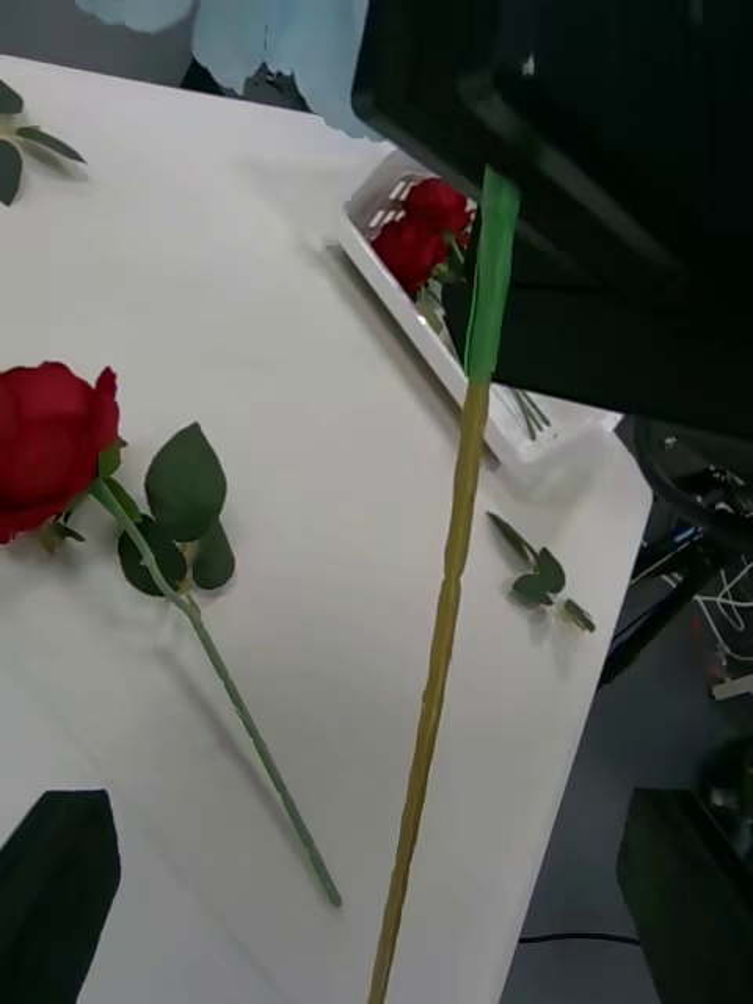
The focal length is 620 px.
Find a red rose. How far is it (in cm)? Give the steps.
Location: (55, 449)
Opposite edges: (59, 364), (59, 513)
Size in pixels = 513 - 364 = 149 px
Real size ≈ 7.1 cm
Distance = focal length * real size / size in pixels = 620 * 7.1 / 149 = 29.5 cm
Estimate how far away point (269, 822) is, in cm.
31.9
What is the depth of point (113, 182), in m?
0.487
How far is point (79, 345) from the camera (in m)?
0.389
